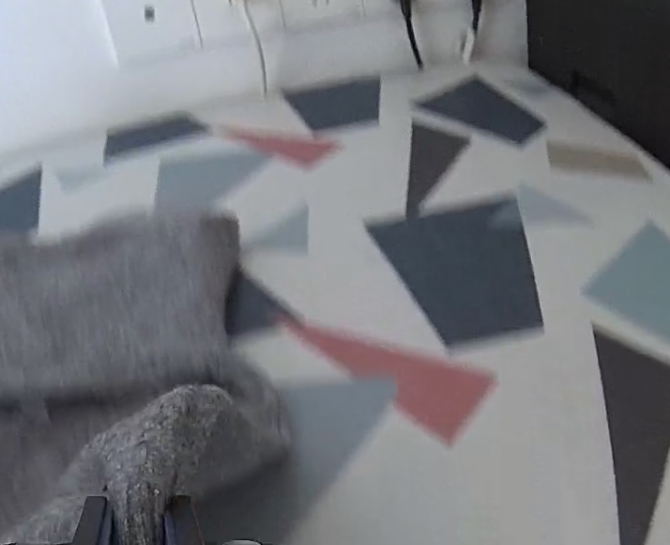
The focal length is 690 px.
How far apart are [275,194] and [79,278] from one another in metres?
0.172

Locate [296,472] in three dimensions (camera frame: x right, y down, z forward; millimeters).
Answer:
(-16, 92, 320)

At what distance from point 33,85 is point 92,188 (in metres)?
0.157

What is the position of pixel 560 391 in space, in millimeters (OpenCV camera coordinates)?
(120, 57, 353)

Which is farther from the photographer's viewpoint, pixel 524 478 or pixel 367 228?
pixel 367 228

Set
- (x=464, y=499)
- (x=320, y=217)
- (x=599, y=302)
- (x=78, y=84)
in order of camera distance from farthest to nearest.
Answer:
(x=78, y=84) > (x=320, y=217) > (x=599, y=302) > (x=464, y=499)

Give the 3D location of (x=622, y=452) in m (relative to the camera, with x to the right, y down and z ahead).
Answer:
(0.144, 0.080, 0.316)

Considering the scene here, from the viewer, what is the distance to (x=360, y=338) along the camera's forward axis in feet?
1.297

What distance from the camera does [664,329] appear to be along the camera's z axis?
0.385 m

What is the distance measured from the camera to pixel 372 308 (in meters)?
0.417

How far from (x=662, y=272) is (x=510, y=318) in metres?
0.120

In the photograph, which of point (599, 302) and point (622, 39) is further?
point (622, 39)

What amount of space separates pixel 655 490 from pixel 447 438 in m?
0.107

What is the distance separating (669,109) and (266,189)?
0.347 metres

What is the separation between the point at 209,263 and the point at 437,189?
19.0 cm

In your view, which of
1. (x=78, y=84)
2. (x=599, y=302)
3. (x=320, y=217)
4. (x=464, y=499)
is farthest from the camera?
(x=78, y=84)

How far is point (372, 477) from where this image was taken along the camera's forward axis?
0.316 metres

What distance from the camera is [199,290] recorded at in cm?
40.6

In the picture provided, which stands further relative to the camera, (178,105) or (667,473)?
(178,105)

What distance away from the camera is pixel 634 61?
56.1cm

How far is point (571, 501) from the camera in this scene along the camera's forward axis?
29.6 centimetres

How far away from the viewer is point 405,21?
705 mm

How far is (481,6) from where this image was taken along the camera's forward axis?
0.724 m
